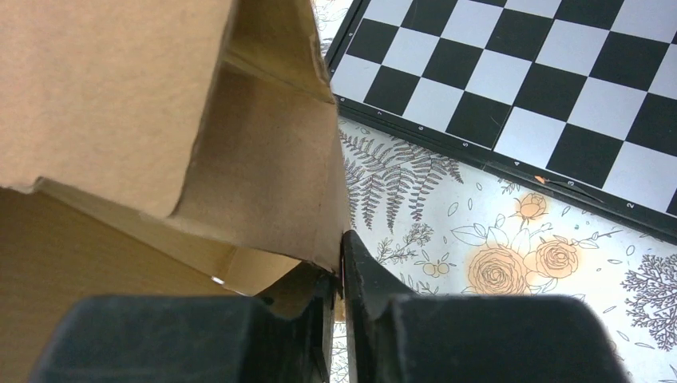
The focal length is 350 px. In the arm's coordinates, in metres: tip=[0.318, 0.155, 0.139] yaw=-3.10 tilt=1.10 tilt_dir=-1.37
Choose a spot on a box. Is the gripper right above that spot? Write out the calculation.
Box: pixel (172, 161)
Going straight down, the gripper lands at: (339, 237)
Gap right in the picture: about 0.002 m
Gap up in the picture: about 0.005 m
Picture right, in the arm's axes = (cos(yaw), sin(yaw)) = (cos(-3.10), sin(-3.10)) = (-0.999, -0.042)
Picture up, in the arm's axes = (-sin(yaw), cos(yaw)) = (0.042, -0.999)
Move = gap right * picture right + gap up * picture up = 0.002 * (-0.999, -0.042) + 0.005 * (0.042, -0.999) = (-0.002, -0.005) m
Goal = tip + move = (0.318, 0.155) + (-0.002, -0.005) = (0.316, 0.150) m
Distance to move = sqrt((-0.002)^2 + (-0.005)^2) = 0.005 m
Lined up (within 0.02 m)? 0.005 < 0.02, so yes
